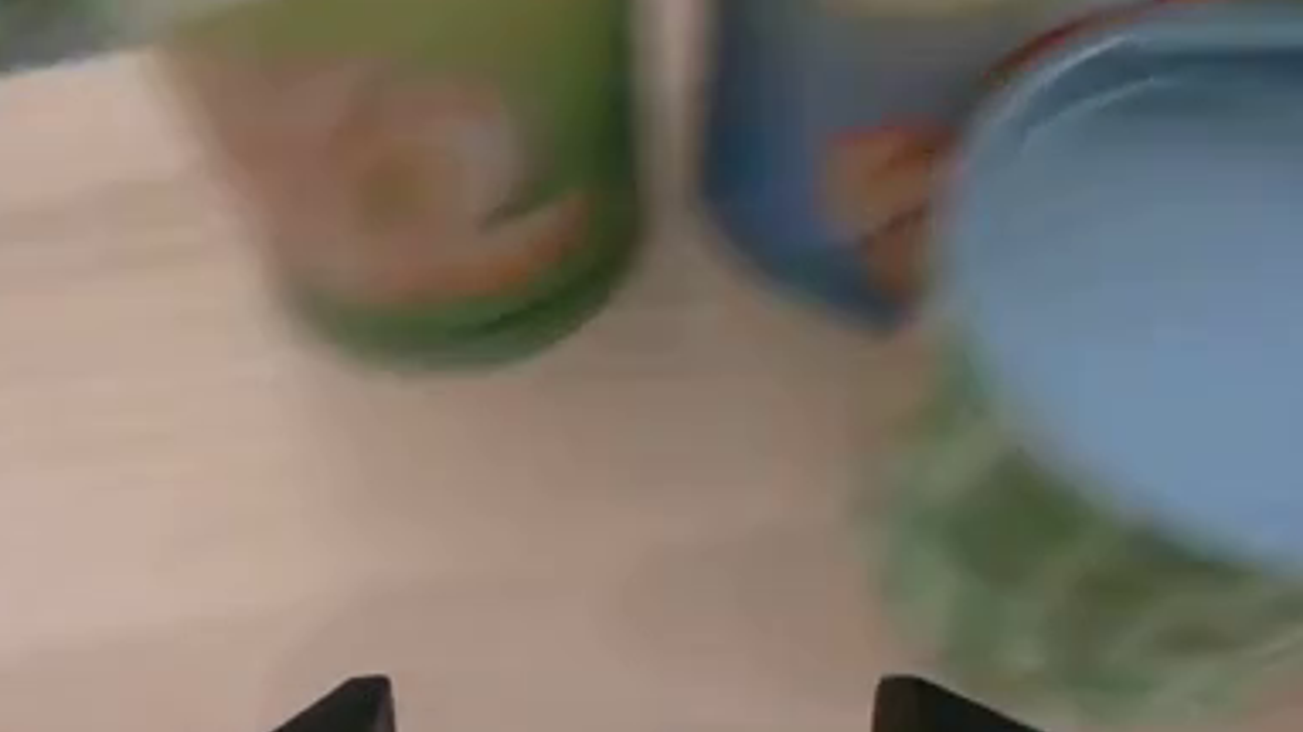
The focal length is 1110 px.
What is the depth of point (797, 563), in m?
0.16
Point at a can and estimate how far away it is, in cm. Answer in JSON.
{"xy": [1284, 406], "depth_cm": 10.6}
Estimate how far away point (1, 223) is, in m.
0.20
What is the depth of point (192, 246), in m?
0.19
